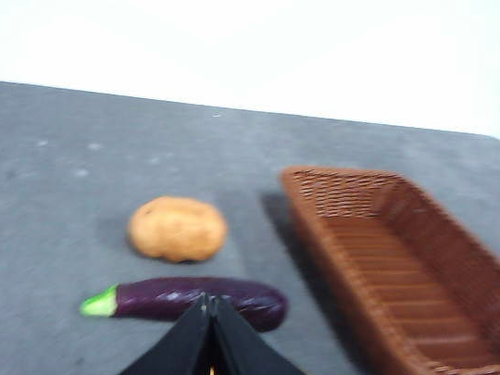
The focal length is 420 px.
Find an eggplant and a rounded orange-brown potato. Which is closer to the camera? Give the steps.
Eggplant: at (159, 298), depth ≈ 33.7 cm
Rounded orange-brown potato: at (173, 229), depth ≈ 38.8 cm
Compare the depths: 33.7 < 38.8
Answer: eggplant
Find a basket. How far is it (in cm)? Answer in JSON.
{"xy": [414, 281], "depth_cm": 46.6}
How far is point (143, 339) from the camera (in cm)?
33.7
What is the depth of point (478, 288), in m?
0.435
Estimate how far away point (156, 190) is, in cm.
51.7
